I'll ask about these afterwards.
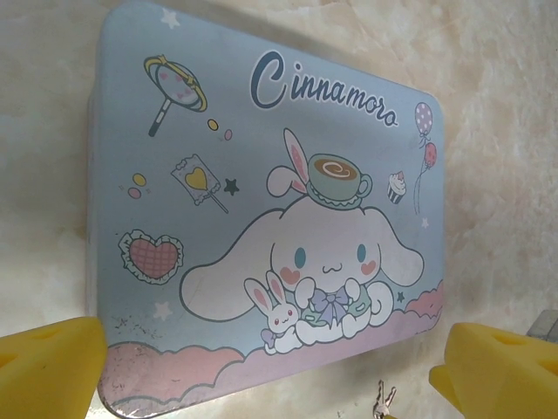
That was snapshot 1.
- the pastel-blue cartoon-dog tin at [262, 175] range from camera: 13 centimetres
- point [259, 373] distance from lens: 13 centimetres
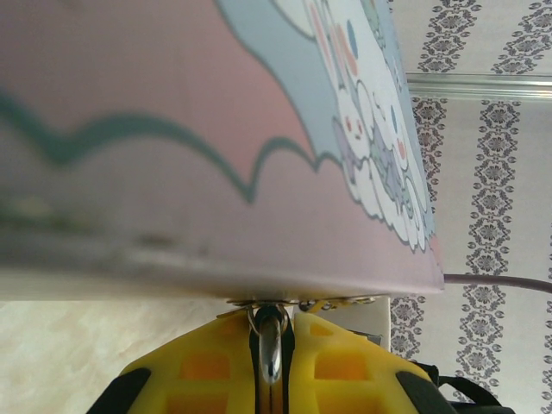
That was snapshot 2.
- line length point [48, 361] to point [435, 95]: 80 centimetres
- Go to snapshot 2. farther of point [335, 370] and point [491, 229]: point [491, 229]
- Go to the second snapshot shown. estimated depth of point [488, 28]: 56 centimetres
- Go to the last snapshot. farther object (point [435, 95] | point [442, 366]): point [435, 95]
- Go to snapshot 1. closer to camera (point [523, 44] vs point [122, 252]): point [122, 252]
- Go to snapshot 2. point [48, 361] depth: 13 centimetres
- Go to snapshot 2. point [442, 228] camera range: 67 centimetres
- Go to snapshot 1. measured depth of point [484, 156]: 37 centimetres
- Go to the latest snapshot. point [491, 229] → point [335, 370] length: 70 centimetres
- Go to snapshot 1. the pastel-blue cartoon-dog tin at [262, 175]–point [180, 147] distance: 3 centimetres
